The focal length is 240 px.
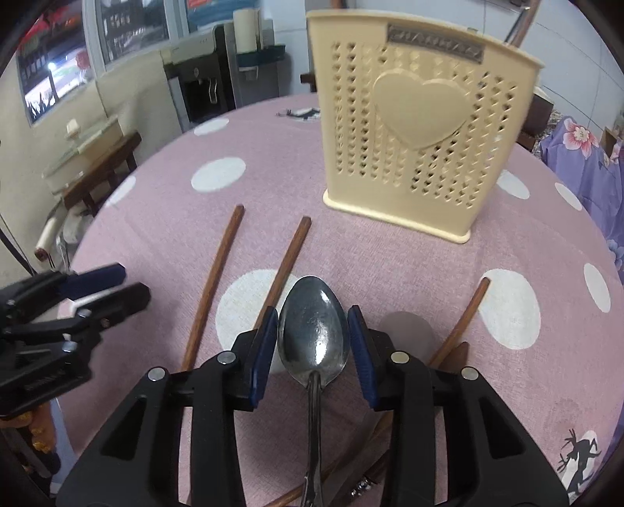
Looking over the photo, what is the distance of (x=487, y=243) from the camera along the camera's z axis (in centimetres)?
17.1

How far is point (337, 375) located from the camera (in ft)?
0.38

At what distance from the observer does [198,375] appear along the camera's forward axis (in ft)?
0.22

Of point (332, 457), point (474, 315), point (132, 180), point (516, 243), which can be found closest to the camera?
point (332, 457)

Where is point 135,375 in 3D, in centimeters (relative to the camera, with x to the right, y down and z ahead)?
(-12.4, 8.7, 11.7)

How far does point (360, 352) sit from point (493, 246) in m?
0.17

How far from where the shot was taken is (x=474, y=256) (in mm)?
164

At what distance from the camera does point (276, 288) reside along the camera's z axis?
155mm

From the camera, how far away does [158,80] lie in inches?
25.61

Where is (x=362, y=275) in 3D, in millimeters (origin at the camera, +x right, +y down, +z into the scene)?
(34, 16, 162)

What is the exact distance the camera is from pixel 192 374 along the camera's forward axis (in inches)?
2.78

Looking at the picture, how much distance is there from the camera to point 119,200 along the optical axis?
0.25 metres

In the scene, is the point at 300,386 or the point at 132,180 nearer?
the point at 300,386

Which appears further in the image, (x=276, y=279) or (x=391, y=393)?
(x=276, y=279)

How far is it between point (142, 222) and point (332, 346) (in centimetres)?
23.7

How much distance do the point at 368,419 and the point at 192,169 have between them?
32.4cm

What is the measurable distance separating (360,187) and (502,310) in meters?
0.15
